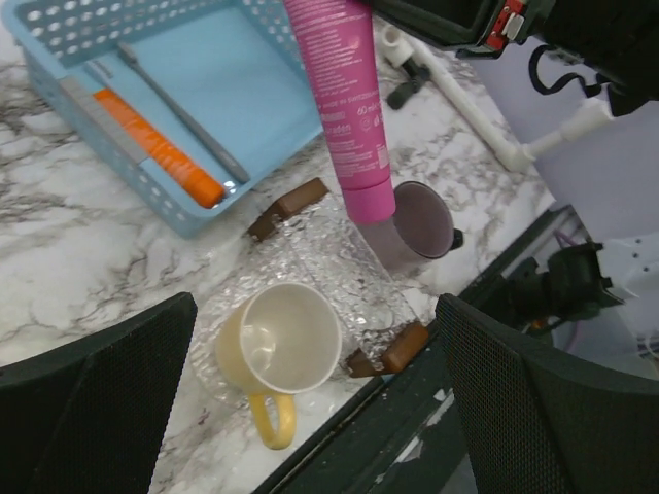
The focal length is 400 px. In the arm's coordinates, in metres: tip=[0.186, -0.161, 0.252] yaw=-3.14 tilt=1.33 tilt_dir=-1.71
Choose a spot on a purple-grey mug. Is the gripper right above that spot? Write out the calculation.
Purple-grey mug: pixel (419, 234)
Where the gripper would land: (181, 373)
Gap right in the picture ≈ 0.231 m
Gap up in the picture ≈ 0.164 m
Picture right, in the arm's axes = (cos(yaw), sin(yaw)) = (cos(-3.14), sin(-3.14)) = (-1.000, -0.002)
Picture up, in the arm's axes = (-sin(yaw), cos(yaw)) = (0.002, -1.000)
Move = gap right × picture right + gap up × picture up = 0.231 × (-1.000, -0.002) + 0.164 × (0.002, -1.000) = (-0.231, -0.164) m
New position = tip + move = (0.186, -0.161) + (-0.231, -0.164) = (-0.045, -0.325) m
Length of the move = √((-0.231)² + (-0.164)²) = 0.283 m
Lined up (within 0.02 m)? 0.283 ≥ 0.02, so no
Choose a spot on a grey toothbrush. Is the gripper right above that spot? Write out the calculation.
Grey toothbrush: pixel (127, 54)
Where the gripper would land: (181, 373)
Gap right in the picture ≈ -0.101 m
Gap up in the picture ≈ 0.295 m
Picture right, in the arm's axes = (cos(yaw), sin(yaw)) = (cos(-3.14), sin(-3.14)) = (-1.000, -0.002)
Picture up, in the arm's axes = (-sin(yaw), cos(yaw)) = (0.002, -1.000)
Move = gap right × picture right + gap up × picture up = -0.101 × (-1.000, -0.002) + 0.295 × (0.002, -1.000) = (0.102, -0.295) m
New position = tip + move = (0.186, -0.161) + (0.102, -0.295) = (0.288, -0.456) m
Length of the move = √(0.102² + (-0.295)²) = 0.312 m
Lined up (within 0.02 m)? 0.312 ≥ 0.02, so no
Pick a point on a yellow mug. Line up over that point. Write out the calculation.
Yellow mug: pixel (278, 345)
Where the gripper would land: (181, 373)
Gap right in the picture ≈ 0.082 m
Gap up in the picture ≈ 0.029 m
Picture right, in the arm's axes = (cos(yaw), sin(yaw)) = (cos(-3.14), sin(-3.14)) = (-1.000, -0.002)
Picture up, in the arm's axes = (-sin(yaw), cos(yaw)) = (0.002, -1.000)
Move = gap right × picture right + gap up × picture up = 0.082 × (-1.000, -0.002) + 0.029 × (0.002, -1.000) = (-0.082, -0.029) m
New position = tip + move = (0.186, -0.161) + (-0.082, -0.029) = (0.104, -0.190) m
Length of the move = √((-0.082)² + (-0.029)²) = 0.087 m
Lined up before moving (within 0.02 m)? 0.087 ≥ 0.02, so no
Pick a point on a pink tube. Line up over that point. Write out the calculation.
Pink tube: pixel (333, 30)
Where the gripper would land: (181, 373)
Gap right in the picture ≈ -0.004 m
Gap up in the picture ≈ 0.122 m
Picture right, in the arm's axes = (cos(yaw), sin(yaw)) = (cos(-3.14), sin(-3.14)) = (-1.000, -0.002)
Picture up, in the arm's axes = (-sin(yaw), cos(yaw)) = (0.002, -1.000)
Move = gap right × picture right + gap up × picture up = -0.004 × (-1.000, -0.002) + 0.122 × (0.002, -1.000) = (0.004, -0.122) m
New position = tip + move = (0.186, -0.161) + (0.004, -0.122) = (0.190, -0.283) m
Length of the move = √(0.004² + (-0.122)²) = 0.122 m
Lined up before moving (within 0.02 m)? 0.122 ≥ 0.02, so no
